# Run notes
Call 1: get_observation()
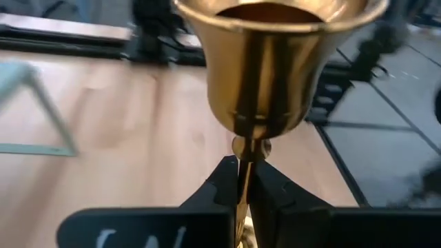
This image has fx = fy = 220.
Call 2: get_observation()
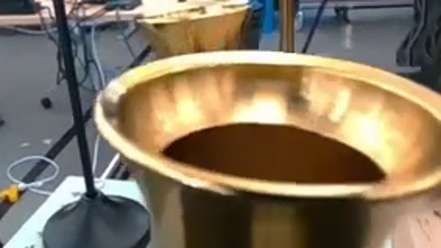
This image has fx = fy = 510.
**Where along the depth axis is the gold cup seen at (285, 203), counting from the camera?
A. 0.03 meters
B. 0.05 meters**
B.

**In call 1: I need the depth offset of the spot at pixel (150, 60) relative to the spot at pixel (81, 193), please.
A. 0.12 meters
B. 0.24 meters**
B.

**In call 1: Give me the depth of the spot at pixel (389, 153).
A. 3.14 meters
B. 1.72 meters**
B.

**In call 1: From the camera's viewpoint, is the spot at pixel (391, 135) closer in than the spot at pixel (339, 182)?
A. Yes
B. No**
B.

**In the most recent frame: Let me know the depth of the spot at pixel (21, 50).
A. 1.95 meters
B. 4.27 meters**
B.

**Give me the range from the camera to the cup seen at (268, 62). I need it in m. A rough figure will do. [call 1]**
0.06 meters.

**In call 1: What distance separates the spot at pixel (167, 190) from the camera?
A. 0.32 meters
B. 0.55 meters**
A.

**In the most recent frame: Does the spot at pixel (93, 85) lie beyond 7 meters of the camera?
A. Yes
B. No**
B.

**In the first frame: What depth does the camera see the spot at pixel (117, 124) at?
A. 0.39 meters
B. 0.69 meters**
A.

